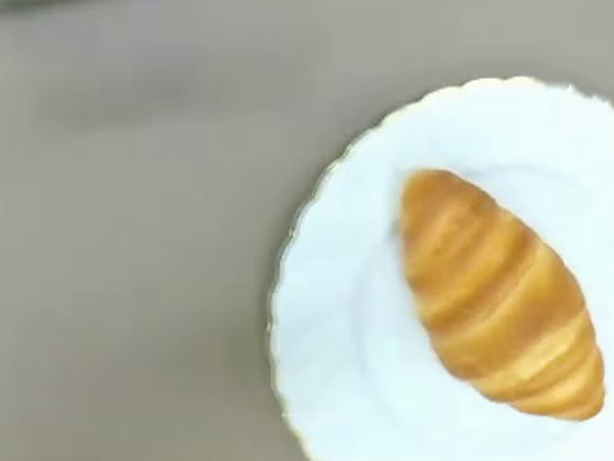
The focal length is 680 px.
How far would I have to move to get from the spot at pixel (185, 55) to the bread at (499, 292) in a straight line? Roughly is fine.
approx. 7 inches
how far away is the spot at pixel (103, 415) from the camera in this shot
Roughly is fine.
approx. 12 inches
Please tell me the depth of the bread at (499, 292) as seen from the camera. Roughly is fine.
approx. 11 inches
What's the as-the-crow-flies distance from the spot at pixel (94, 215) to the spot at pixel (103, 415)? Roughly is fine.
approx. 4 inches
i need the depth for the spot at pixel (122, 103)
Roughly is fine.
approx. 11 inches
